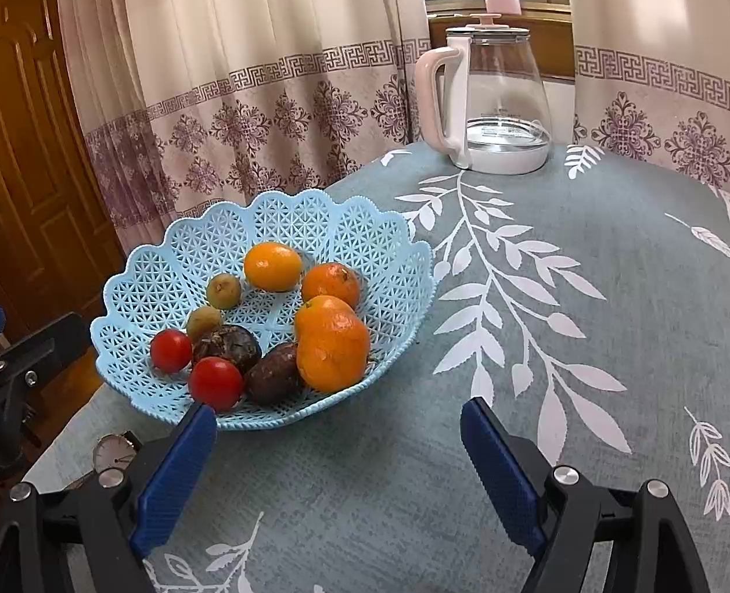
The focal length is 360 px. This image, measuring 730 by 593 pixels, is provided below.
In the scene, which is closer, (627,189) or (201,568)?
(201,568)

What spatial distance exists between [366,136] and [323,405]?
64.9 cm

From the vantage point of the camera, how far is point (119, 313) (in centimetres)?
19.5

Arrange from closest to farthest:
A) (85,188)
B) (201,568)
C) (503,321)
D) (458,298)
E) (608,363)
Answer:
1. (201,568)
2. (608,363)
3. (503,321)
4. (458,298)
5. (85,188)

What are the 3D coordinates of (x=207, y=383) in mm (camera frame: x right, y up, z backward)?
(-80, -44, -166)

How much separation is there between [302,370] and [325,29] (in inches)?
26.76

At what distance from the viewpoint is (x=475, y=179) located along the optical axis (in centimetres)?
39.3

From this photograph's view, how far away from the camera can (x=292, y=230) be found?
291 millimetres

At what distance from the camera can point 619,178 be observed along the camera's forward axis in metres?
0.363

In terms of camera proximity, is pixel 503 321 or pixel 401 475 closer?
pixel 401 475

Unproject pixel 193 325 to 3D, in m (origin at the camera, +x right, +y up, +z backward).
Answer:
(-0.112, -0.019, -0.215)

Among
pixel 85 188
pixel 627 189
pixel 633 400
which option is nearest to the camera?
pixel 633 400

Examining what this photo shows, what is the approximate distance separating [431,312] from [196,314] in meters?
0.158

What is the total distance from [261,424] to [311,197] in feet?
0.665

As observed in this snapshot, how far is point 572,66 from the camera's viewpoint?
0.432m

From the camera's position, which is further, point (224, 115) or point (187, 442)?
point (224, 115)

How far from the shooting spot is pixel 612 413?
0.157 meters

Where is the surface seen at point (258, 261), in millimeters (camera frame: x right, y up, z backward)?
(-79, 26, -256)

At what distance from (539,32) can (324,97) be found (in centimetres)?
46.7

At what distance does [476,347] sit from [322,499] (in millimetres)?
126

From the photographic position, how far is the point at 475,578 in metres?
0.110

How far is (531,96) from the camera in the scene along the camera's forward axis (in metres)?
0.376

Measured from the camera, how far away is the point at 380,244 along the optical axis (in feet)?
0.845
